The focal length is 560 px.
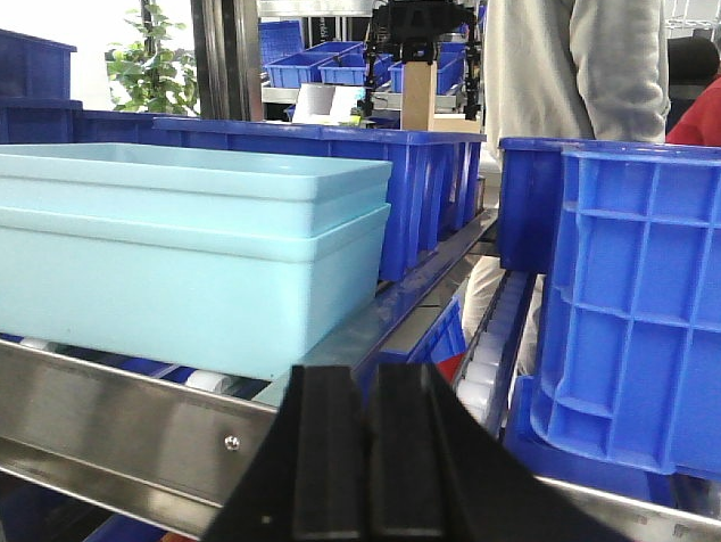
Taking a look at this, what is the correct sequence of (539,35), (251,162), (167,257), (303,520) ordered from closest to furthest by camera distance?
(303,520) < (167,257) < (251,162) < (539,35)

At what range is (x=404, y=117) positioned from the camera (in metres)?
1.052

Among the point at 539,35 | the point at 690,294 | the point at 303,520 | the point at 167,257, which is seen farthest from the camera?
the point at 539,35

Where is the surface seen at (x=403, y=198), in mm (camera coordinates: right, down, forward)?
(45, -77, 594)

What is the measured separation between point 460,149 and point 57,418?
0.664 meters

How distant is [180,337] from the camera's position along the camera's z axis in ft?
1.279

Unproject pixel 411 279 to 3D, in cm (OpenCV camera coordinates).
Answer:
(5.2, 0.9, 58.1)

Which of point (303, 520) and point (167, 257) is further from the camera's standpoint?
point (167, 257)

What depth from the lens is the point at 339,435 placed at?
9.5cm

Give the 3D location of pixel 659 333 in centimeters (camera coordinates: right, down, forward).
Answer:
(15.3, 3.2, 29.2)

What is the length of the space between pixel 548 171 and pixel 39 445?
2.070 ft

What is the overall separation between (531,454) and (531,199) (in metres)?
0.464

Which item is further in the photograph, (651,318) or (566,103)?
(566,103)

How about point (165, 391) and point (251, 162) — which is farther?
point (251, 162)

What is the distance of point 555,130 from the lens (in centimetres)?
114.8

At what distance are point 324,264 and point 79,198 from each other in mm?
171

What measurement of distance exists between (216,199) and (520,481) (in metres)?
0.308

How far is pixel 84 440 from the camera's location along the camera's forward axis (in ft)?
1.151

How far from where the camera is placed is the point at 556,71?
111.4 cm

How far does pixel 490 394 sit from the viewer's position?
414 millimetres

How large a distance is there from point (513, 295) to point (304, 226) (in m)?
0.382

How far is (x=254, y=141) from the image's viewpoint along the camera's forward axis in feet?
2.222

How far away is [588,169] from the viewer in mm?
289
